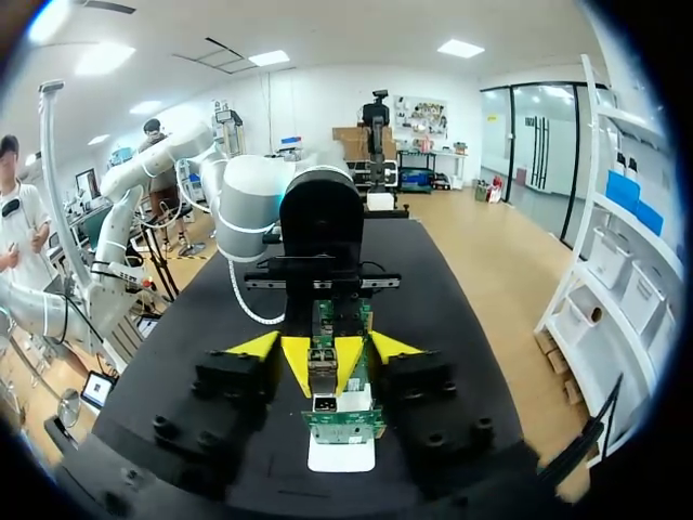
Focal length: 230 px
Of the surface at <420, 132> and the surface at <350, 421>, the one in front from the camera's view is the surface at <350, 421>.
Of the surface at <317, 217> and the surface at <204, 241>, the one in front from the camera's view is the surface at <317, 217>.
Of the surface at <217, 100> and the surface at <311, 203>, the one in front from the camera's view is the surface at <311, 203>.
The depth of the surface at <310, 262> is 192 millimeters.
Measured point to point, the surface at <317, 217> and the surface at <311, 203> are 12 millimeters apart.
